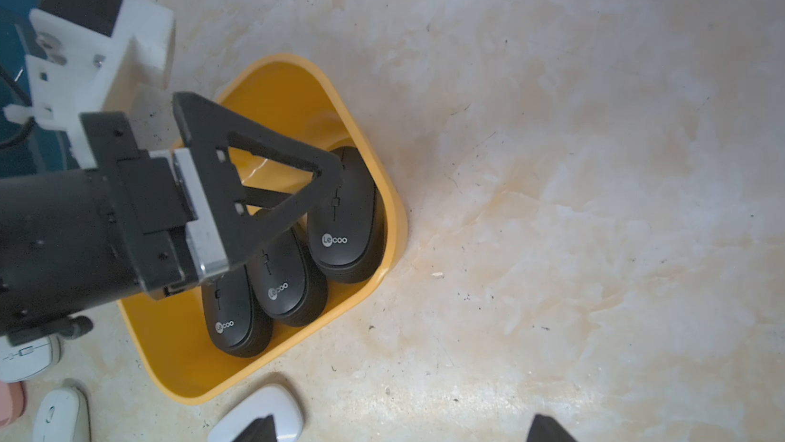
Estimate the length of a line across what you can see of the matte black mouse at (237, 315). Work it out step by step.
Physical size ≈ 4.7 cm
Edge pixels: (208, 331), (259, 304)
Apparent size = √((259 - 208)² + (331 - 304)²) = 58 px
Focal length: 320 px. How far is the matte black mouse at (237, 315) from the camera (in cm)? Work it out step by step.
Depth = focal length · physical size / apparent size = 320 · 4.7 / 58 = 25.9 cm
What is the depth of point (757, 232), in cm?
18.5
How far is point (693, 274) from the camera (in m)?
0.20
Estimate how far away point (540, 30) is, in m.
0.21
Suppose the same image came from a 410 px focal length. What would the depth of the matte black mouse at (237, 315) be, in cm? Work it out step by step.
Depth = focal length · physical size / apparent size = 410 · 4.7 / 58 = 33.2 cm
